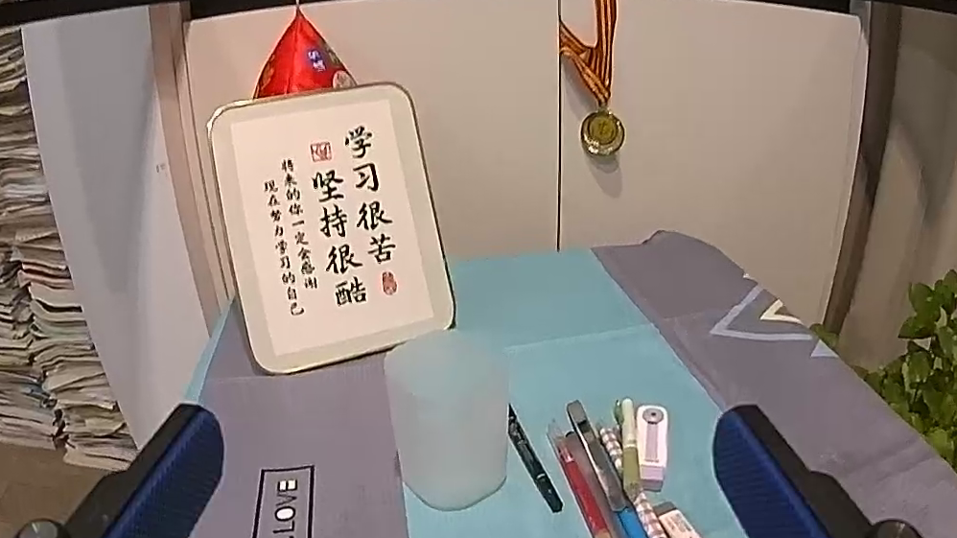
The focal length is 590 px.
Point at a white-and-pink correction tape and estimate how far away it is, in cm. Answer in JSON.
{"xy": [653, 444], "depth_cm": 38.3}
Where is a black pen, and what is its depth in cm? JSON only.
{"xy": [533, 462], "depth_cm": 38.7}
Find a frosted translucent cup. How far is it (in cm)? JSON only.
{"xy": [450, 420], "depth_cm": 32.3}
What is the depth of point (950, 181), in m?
0.708
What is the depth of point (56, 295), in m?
0.890
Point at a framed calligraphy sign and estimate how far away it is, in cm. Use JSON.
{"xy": [335, 226], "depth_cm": 51.4}
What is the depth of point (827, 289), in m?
0.964
